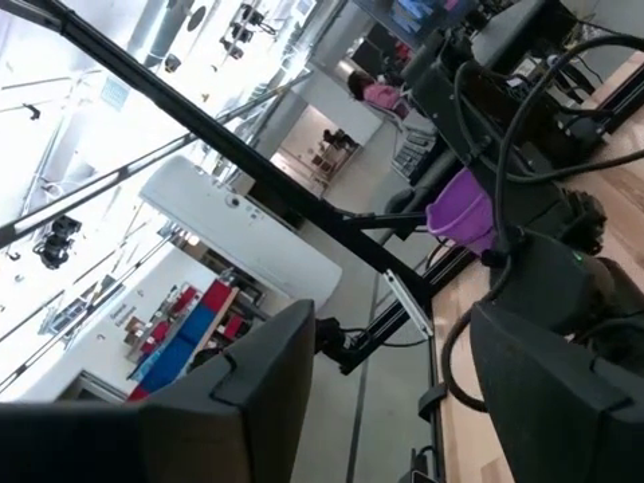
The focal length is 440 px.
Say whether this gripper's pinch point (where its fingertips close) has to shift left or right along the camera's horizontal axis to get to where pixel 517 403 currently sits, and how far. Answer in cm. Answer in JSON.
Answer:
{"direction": "right", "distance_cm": 1.8}

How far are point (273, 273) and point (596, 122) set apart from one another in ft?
13.82

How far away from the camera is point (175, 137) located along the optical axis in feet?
14.30

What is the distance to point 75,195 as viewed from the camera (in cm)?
345.1

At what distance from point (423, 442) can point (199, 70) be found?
4.94 metres

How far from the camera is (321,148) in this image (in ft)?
17.24

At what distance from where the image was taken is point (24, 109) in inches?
138.15

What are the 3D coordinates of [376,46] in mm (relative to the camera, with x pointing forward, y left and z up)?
(4364, -552, 1960)

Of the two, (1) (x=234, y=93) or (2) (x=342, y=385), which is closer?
(2) (x=342, y=385)

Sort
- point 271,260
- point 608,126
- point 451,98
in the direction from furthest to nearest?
point 271,260
point 608,126
point 451,98

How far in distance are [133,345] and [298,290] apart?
76.48 inches

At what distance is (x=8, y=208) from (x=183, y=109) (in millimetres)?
3947

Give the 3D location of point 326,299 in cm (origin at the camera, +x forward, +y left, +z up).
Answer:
(483.1, -6.1, -64.3)

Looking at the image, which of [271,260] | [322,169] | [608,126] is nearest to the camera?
[608,126]

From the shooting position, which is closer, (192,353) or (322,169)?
(192,353)

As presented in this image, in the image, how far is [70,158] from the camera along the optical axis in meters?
4.08

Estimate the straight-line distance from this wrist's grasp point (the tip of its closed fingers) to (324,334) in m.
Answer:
0.87

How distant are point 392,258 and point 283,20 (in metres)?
4.86

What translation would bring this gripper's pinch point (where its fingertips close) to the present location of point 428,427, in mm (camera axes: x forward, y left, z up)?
(513, -136, -250)

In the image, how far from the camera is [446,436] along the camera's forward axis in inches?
22.14

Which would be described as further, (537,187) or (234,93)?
(234,93)

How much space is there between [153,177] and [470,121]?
4.58 m

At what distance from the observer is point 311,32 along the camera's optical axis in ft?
16.48

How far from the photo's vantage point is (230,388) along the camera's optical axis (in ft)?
0.21

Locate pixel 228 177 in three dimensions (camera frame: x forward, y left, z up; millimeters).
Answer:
(5096, 1053, 728)

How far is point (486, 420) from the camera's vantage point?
0.52 meters

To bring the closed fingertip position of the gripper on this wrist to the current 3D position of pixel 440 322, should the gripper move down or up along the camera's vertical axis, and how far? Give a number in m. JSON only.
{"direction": "down", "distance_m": 0.126}
